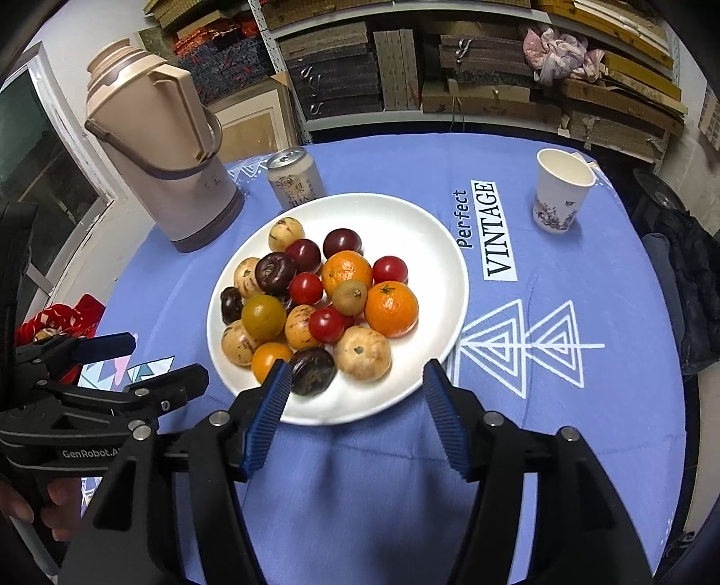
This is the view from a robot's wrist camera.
dist the white plate @ (404, 226) to the beige thermos @ (171, 149): 32.2 cm.
depth of the point at (566, 311): 21.0 cm.
closer to viewer the point at (355, 438) vs the beige thermos @ (171, 149): The point at (355, 438).
nearer of the point at (483, 272) and the point at (482, 178): The point at (483, 272).
